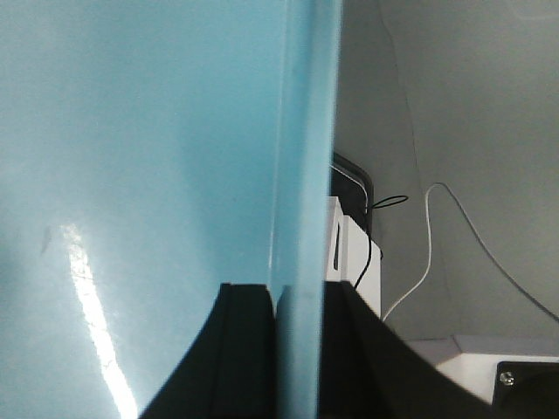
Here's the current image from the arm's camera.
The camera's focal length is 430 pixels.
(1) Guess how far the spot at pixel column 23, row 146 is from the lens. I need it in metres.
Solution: 0.168 m
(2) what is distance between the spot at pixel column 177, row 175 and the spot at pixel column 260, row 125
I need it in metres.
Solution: 0.037 m
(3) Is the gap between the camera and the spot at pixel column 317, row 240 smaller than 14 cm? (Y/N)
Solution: Y
